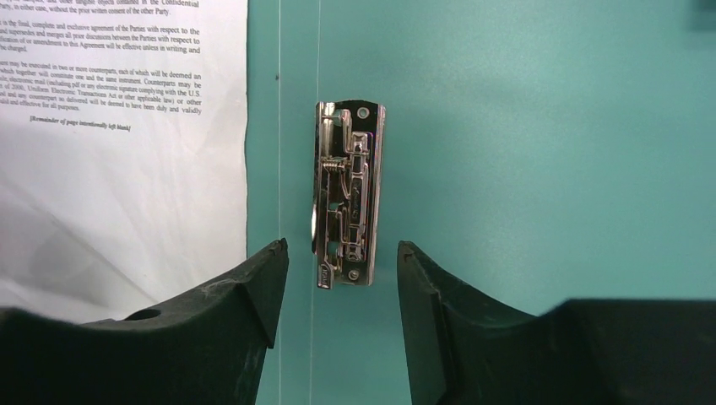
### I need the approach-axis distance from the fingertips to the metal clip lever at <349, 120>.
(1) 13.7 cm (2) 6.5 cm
2

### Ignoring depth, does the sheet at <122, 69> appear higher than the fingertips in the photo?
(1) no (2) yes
2

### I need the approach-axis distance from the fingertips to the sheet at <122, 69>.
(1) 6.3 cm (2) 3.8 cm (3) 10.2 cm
3

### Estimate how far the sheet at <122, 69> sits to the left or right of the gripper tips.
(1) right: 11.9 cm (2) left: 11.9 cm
2

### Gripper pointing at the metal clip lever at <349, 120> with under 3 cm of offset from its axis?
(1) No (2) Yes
2

